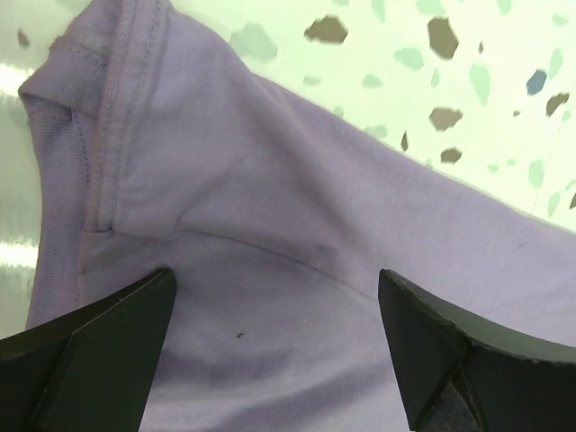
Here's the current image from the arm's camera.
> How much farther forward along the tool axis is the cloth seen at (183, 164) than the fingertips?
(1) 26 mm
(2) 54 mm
1
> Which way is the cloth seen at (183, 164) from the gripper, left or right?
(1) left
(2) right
1
